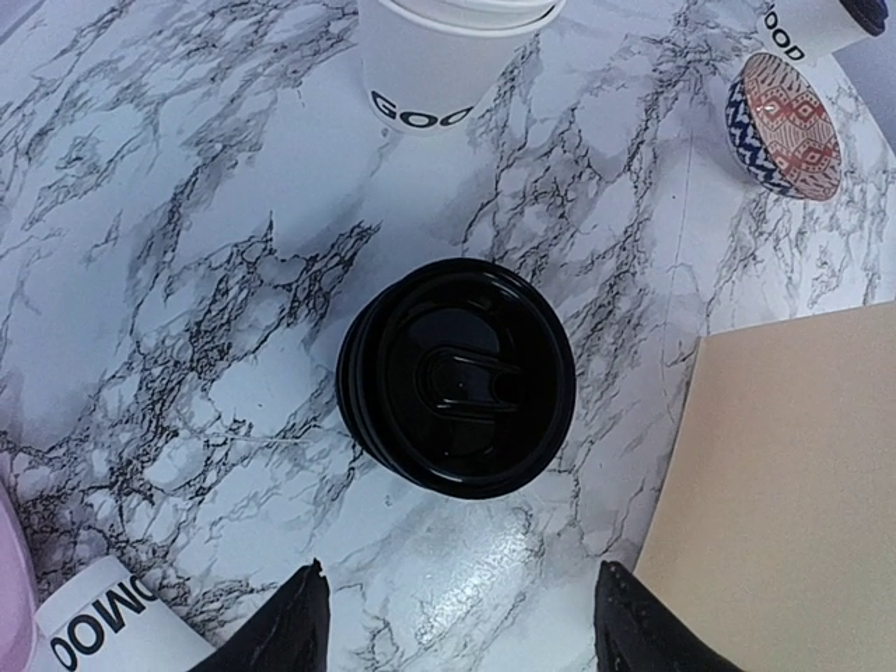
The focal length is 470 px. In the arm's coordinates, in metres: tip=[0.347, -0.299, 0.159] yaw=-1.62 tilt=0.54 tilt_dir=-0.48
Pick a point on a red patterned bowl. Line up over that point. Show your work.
Red patterned bowl: pixel (791, 119)
Where the gripper would land: (392, 464)
Offset right in the image ≈ 0.311 m
Offset up in the image ≈ 0.243 m
Image right, in the arm's axes = (cos(yaw), sin(yaw)) = (cos(-1.62), sin(-1.62)) = (-0.049, -0.999)
Image up, in the arm's axes = (-sin(yaw), cos(yaw)) = (0.999, -0.049)
Move = offset right * image right + offset up * image up = 0.311 * (-0.049, -0.999) + 0.243 * (0.999, -0.049) = (0.228, -0.323) m
Target = tip + move = (0.347, -0.299) + (0.228, -0.323) = (0.575, -0.622) m
Distance to move = sqrt(0.228^2 + (-0.323)^2) = 0.395 m
Lined up already (within 0.02 m)? 0.395 >= 0.02, so no
